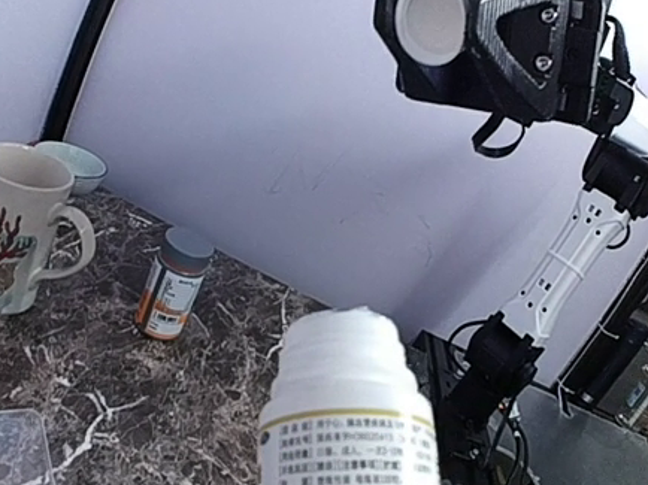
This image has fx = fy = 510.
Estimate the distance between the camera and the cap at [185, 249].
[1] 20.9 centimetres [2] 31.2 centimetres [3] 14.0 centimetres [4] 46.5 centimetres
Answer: 4
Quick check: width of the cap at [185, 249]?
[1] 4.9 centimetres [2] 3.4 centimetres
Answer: 1
